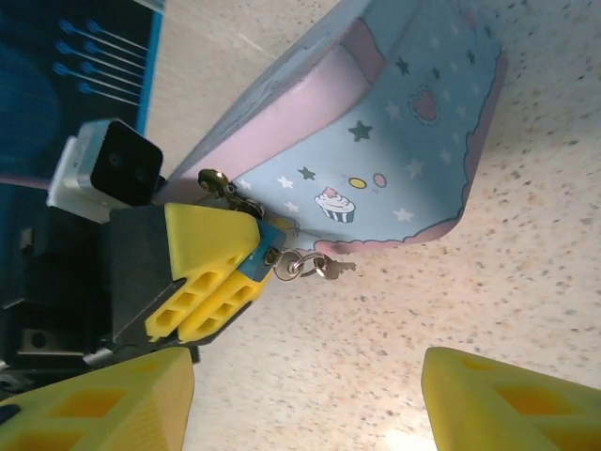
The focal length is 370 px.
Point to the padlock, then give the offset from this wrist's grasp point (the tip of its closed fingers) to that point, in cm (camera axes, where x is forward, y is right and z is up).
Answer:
(214, 178), offset (7.1, -4.0, 5.7)

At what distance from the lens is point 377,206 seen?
0.132 m

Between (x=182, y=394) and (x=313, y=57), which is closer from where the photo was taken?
(x=182, y=394)

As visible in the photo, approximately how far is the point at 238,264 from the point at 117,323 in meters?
0.053

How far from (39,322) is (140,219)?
0.186 ft

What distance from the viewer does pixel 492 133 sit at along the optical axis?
20.6cm

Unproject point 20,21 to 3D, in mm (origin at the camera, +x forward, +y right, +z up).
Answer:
(586, -452, 334)

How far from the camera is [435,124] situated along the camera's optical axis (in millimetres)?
128

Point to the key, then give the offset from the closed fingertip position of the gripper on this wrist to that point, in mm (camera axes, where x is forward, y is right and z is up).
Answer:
[336,269], offset (80, 15, 16)

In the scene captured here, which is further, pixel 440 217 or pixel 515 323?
pixel 515 323

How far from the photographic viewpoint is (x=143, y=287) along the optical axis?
14.5cm

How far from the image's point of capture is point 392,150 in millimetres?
117

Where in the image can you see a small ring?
(293, 266)

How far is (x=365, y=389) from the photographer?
249 mm

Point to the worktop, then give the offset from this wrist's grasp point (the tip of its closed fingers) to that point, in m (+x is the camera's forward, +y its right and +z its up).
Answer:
(526, 263), offset (0.094, 0.114, 0.017)

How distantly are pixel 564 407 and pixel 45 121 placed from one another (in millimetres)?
766

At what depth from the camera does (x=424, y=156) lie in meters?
0.123

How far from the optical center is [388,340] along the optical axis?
0.241 meters

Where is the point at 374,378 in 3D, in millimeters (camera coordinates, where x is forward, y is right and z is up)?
(245, 48, -100)

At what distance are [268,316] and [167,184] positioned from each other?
176 millimetres
